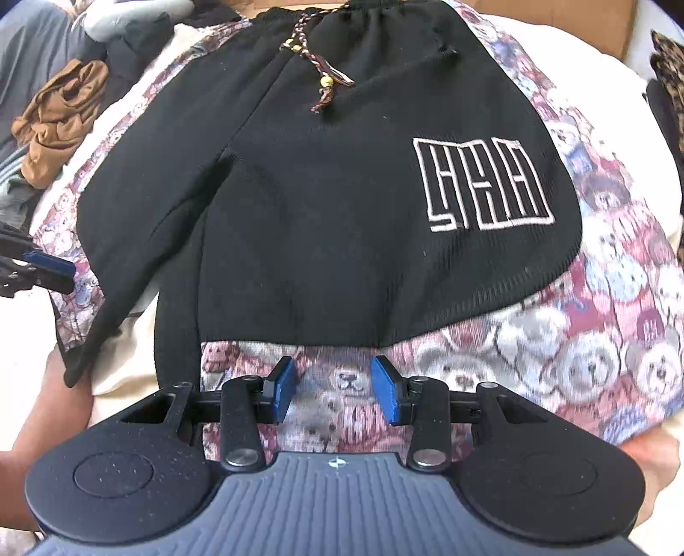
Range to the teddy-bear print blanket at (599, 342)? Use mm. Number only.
119
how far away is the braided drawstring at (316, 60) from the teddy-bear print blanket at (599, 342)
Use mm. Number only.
327
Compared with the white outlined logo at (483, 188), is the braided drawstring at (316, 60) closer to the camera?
No
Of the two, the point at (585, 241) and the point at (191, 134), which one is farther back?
point at (191, 134)
